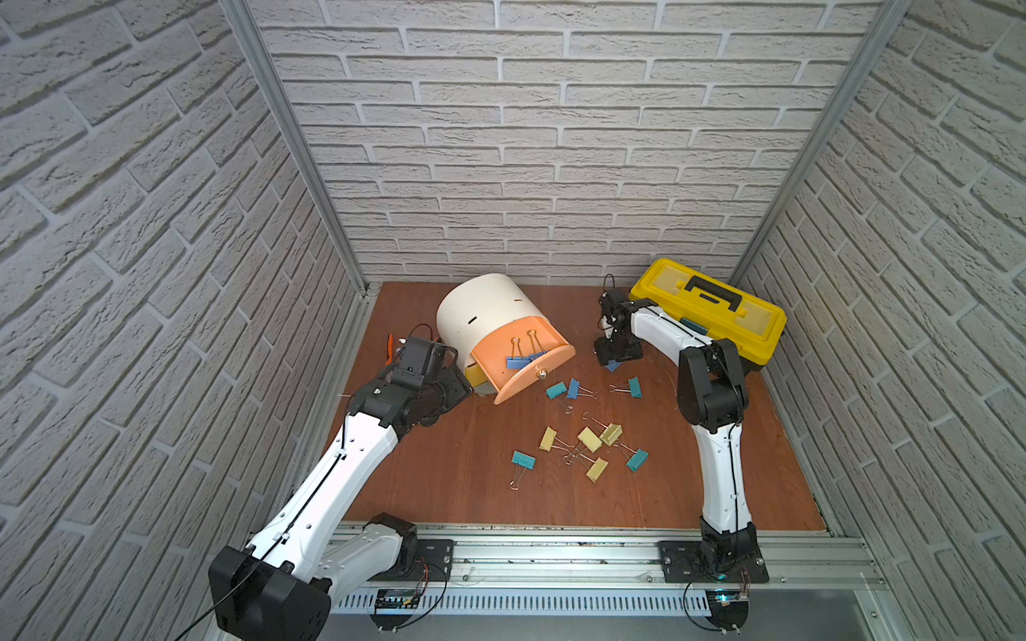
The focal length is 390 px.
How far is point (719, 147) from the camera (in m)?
0.93
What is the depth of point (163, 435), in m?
0.58
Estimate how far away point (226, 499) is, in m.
0.71
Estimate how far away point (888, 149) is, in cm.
72.4
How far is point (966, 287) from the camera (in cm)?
59.0
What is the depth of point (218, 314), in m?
0.68
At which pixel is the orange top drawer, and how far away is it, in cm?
(491, 356), 84.3 cm
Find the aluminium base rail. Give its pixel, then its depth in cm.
(568, 557), 77.2 cm
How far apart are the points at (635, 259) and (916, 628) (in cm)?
96.5
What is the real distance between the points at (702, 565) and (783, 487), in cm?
28.1
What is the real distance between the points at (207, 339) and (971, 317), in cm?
121.6
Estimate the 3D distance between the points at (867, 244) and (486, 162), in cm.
83.2
